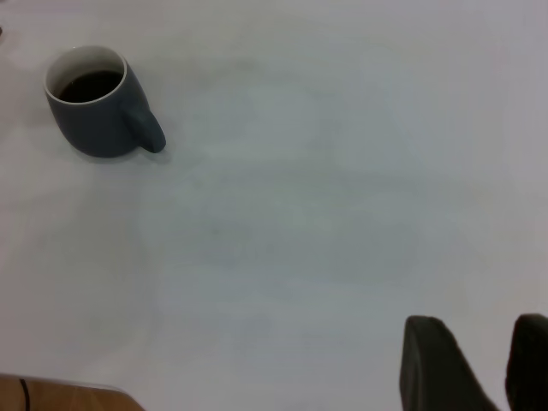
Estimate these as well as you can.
(1) What's the camera's distance to the surface at <398, 36>? Answer in a sentence.
Solution: It's roughly 65.6 cm from the lens.
(2) Tell me how far into the scene the cup at <99, 106> sits, measured from the camera. Tell me briefly.
Solution: 50.6 cm, roughly.
(3) Does the surface at <153, 210> fall at a range of less than 100 cm from the camera?
Solution: Yes
(4) Give me the depth of the surface at <235, 102>. Tell me briefly.
Solution: Estimated at 60.6 cm.
(5) Guess how far the surface at <250, 275> is from the lens. Answer in a sentence.
Solution: It's about 50.5 cm away.
(6) What depth does the camera see the surface at <455, 176> at? Tell me briefly.
Solution: Looks like 55.9 cm.
(7) Give me the depth of the surface at <441, 181>. Tell me briefly.
Solution: 55.6 cm or so.
